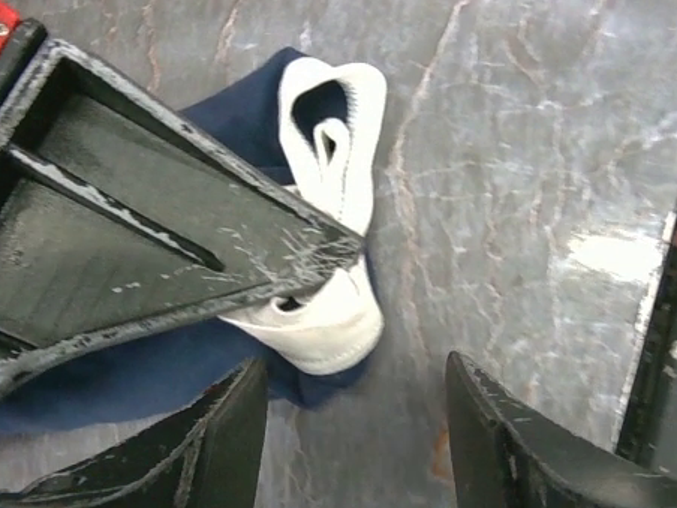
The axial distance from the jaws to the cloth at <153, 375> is 0.013 m.
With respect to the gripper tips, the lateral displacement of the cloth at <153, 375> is 0.061 m to the left.
